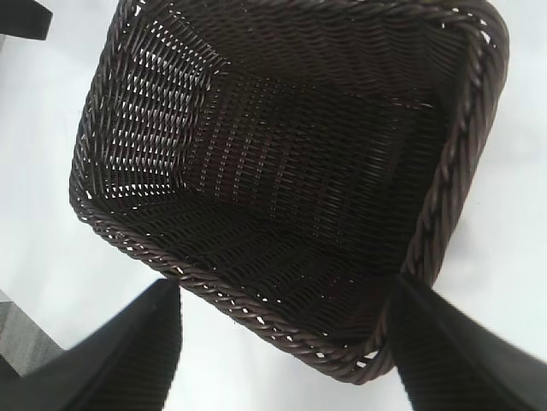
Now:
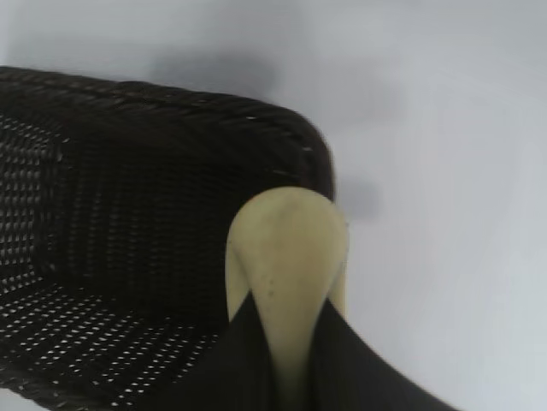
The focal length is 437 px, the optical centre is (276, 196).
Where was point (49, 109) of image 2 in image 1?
[218, 20]
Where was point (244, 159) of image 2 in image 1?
[389, 83]
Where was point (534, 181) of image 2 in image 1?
out of view
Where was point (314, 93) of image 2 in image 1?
hidden
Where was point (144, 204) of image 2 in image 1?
[277, 131]
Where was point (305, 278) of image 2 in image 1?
moved
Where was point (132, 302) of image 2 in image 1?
[253, 221]
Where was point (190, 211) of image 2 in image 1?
[321, 140]
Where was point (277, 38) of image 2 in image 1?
out of view
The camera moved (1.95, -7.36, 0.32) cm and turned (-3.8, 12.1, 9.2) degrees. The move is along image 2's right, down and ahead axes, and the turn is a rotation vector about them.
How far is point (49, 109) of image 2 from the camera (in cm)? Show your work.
Match in image 1: (218, 20)
Lens distortion: small
Without the rotation = (218, 20) rotated by (3.8, -12.1, -9.2) degrees = (84, -6)
Disparity in y = -6 − 109 = -115 px
Pixels from centre = -6 − 196 = -202 px
Depth = (focal length × move down − pixels from centre × move ahead) ÷ disparity = (437 × (-7.36) − (-202) × 0.32) ÷ (-115) = (-3216.32 − (-64.64)) ÷ (-115) = -3151.68 ÷ (-115) = 27.4 cm
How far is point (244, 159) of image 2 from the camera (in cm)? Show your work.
Match in image 1: (389, 83)
Lens distortion: small
Without the rotation = (389, 83) rotated by (3.8, -12.1, -9.2) degrees = (274, 46)
Disparity in y = 46 − 159 = -113 px
Pixels from centre = 46 − 196 = -150 px
Depth = (focal length × move down − pixels from centre × move ahead) ÷ disparity = (437 × (-7.36) − (-150) × 0.32) ÷ (-113) = (-3216.32 − (-48)) ÷ (-113) = -3168.32 ÷ (-113) = 28.0 cm
